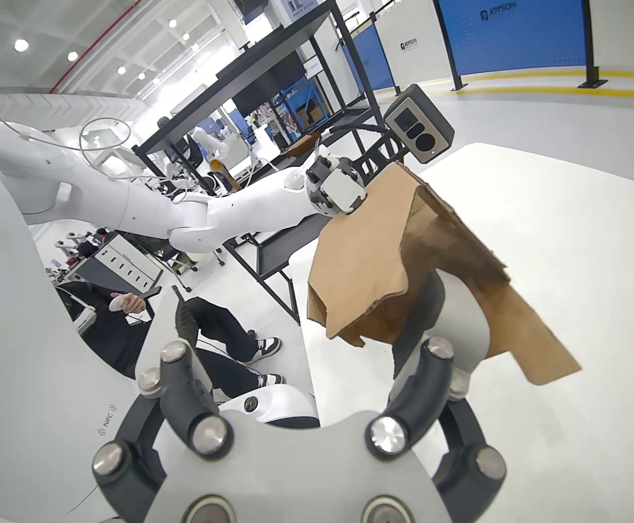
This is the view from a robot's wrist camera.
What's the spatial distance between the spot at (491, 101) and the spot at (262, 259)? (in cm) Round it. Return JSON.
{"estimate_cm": 264}
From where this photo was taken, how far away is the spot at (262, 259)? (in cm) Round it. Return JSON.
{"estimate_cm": 111}
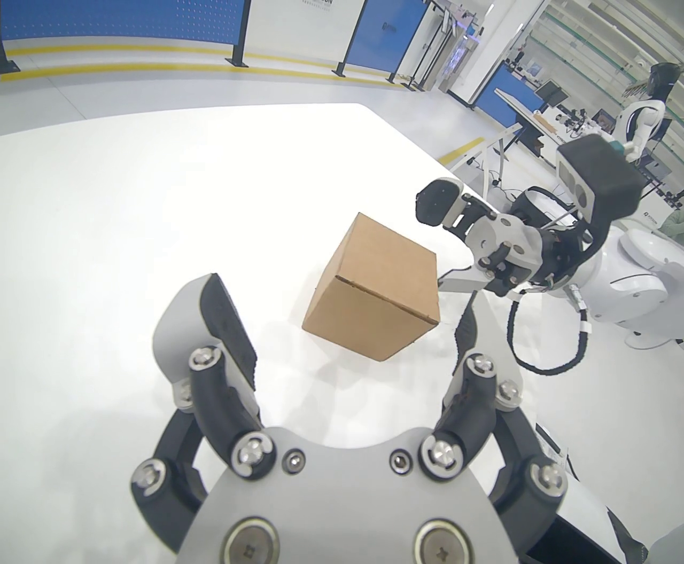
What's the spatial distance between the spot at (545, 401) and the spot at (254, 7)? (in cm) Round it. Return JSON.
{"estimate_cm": 328}
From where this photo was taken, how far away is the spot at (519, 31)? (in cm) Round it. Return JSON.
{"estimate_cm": 366}
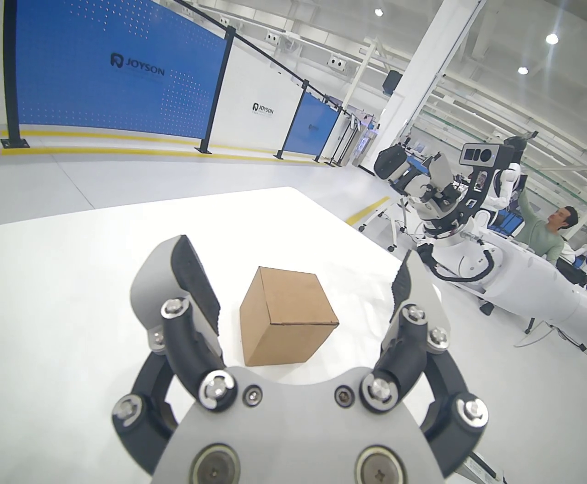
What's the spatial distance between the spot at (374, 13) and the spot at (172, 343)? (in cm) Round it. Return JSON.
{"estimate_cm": 654}
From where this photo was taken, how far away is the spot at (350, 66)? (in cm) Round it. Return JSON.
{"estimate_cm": 490}
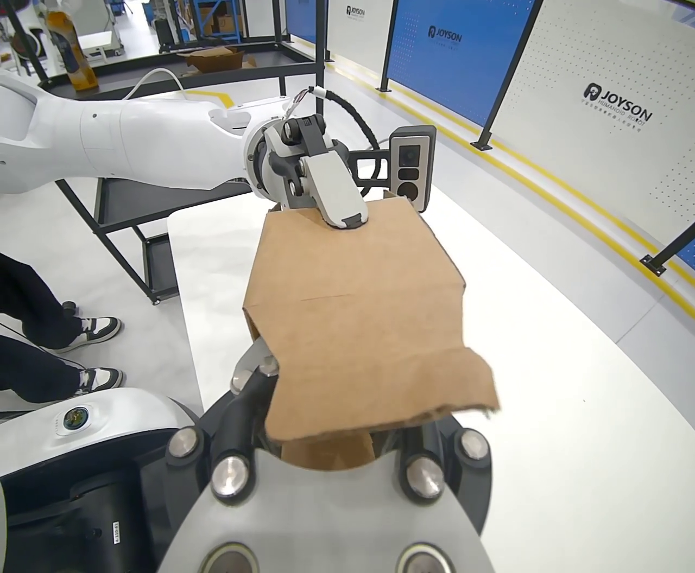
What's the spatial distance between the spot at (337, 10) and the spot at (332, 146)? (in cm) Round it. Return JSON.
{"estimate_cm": 416}
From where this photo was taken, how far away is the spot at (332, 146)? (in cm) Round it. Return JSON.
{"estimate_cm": 17}
